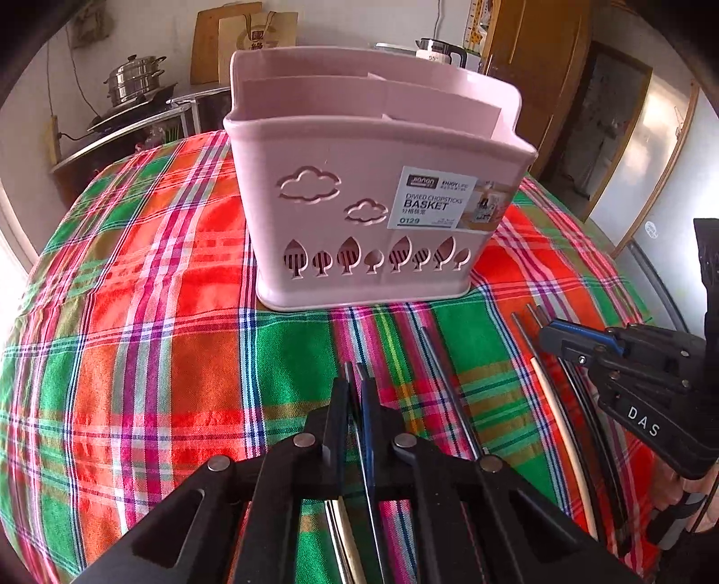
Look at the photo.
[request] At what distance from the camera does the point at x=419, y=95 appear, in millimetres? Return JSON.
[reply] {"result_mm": 108}
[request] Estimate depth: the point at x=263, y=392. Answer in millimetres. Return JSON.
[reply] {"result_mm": 129}
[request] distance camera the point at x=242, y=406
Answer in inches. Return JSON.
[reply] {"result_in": 4.9}
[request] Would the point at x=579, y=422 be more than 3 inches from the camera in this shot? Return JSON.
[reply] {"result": true}
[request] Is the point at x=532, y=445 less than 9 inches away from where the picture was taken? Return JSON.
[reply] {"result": true}
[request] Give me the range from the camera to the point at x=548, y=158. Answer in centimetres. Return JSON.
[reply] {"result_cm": 126.8}
